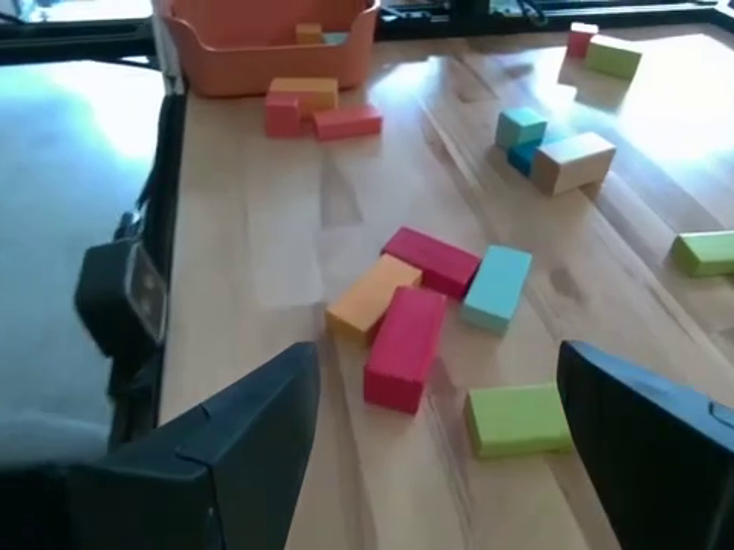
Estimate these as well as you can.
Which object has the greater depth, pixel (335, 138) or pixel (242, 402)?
pixel (335, 138)

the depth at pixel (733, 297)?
12.2 inches

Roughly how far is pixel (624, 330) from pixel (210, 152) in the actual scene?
13.9 inches

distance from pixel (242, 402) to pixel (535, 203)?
13.7 inches

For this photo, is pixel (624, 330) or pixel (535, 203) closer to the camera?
pixel (624, 330)

